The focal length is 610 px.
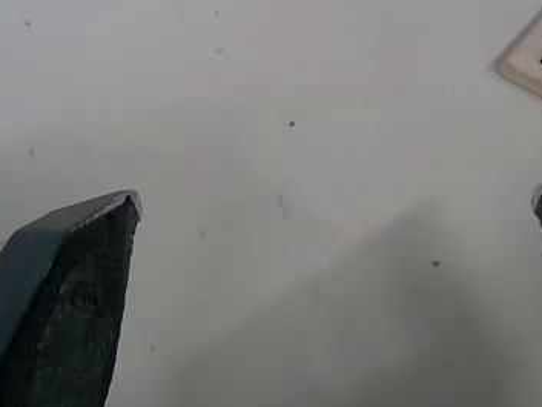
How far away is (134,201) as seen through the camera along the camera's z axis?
9.9 centimetres

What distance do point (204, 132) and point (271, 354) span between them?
5.5cm

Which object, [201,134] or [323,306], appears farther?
[201,134]

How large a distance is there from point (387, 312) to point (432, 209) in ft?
0.097

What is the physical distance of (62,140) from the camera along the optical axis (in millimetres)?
135

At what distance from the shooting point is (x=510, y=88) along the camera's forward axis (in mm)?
167

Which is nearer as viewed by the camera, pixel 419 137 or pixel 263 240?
pixel 263 240

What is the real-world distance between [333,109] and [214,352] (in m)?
0.070

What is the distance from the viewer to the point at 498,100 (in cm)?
16.3

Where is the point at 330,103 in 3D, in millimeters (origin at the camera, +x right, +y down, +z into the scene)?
(15, -26, 153)

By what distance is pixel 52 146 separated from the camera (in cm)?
13.4

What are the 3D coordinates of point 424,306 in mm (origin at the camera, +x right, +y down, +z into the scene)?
(30, 20, 121)

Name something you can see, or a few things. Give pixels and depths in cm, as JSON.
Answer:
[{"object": "puzzle board", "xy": [528, 62], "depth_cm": 17.4}]

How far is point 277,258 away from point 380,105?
0.182ft

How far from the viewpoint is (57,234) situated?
0.074 meters

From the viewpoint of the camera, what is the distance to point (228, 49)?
0.530 ft

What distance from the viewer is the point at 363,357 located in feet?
0.370

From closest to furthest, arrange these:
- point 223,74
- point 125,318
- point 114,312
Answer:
point 114,312
point 125,318
point 223,74
